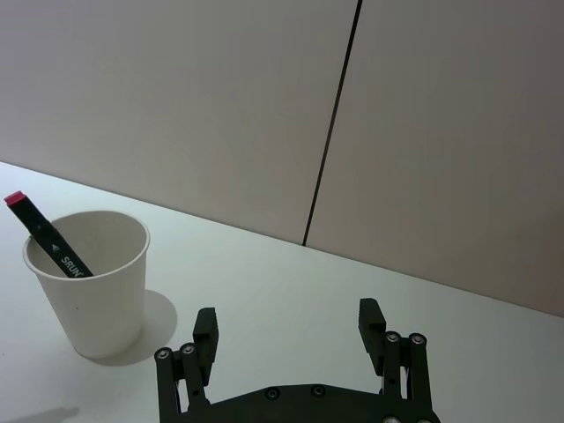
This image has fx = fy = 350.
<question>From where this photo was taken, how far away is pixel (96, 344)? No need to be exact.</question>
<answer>Estimated at 29 centimeters.</answer>
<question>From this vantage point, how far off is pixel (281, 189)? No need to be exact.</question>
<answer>It's about 46 centimeters away.</answer>
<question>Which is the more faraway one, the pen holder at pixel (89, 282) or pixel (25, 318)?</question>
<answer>Pixel (25, 318), by depth.</answer>
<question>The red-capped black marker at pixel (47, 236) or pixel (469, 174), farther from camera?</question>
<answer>I'd go with pixel (469, 174).</answer>
